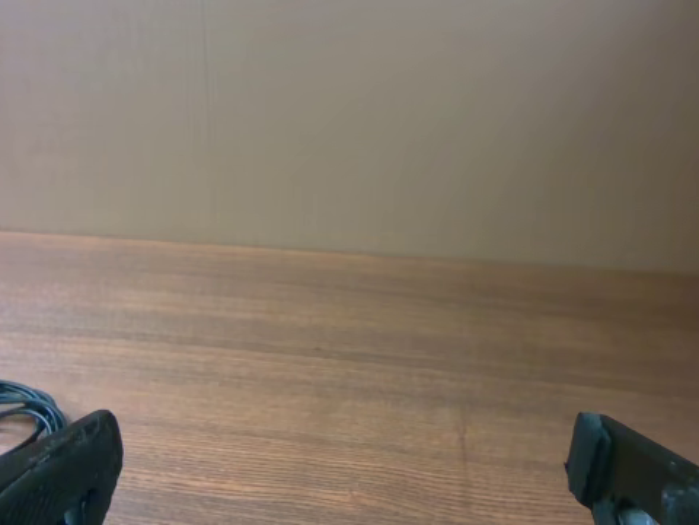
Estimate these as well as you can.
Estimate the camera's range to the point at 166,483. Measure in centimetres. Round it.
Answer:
about 30 cm
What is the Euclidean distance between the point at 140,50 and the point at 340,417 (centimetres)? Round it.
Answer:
about 48 cm
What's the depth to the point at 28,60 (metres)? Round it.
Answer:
about 0.56 m
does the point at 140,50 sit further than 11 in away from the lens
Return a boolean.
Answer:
true
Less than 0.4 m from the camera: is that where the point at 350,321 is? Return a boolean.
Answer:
false
